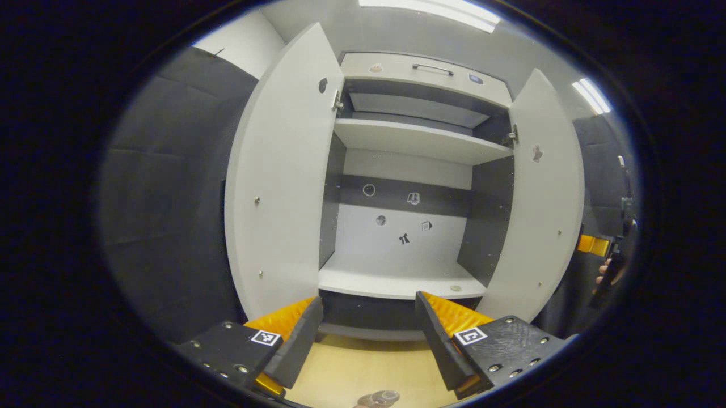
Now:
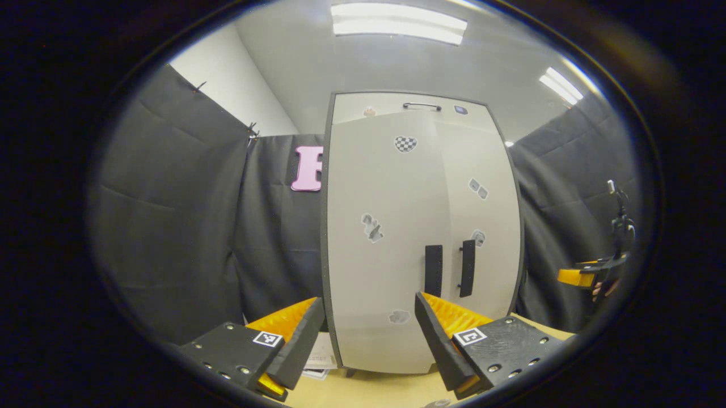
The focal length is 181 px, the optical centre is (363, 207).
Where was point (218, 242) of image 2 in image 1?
[218, 189]
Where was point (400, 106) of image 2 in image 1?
[409, 66]
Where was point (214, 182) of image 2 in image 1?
[222, 132]
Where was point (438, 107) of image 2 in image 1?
[450, 73]
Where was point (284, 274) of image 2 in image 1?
hidden
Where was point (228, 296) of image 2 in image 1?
[219, 243]
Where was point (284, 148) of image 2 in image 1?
hidden
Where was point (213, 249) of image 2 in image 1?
[212, 195]
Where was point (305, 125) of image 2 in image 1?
hidden
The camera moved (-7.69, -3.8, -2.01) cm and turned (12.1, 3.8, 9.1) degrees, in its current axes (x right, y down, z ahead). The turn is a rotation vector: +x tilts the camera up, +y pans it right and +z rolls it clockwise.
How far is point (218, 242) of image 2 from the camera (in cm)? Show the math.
In image 1: (218, 189)
Lens distortion: too large to triangulate
Depth by eye ≈ 72.2 cm
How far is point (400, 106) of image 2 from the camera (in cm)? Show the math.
In image 1: (409, 66)
Lens distortion: too large to triangulate
Depth by eye ≈ 48.8 cm
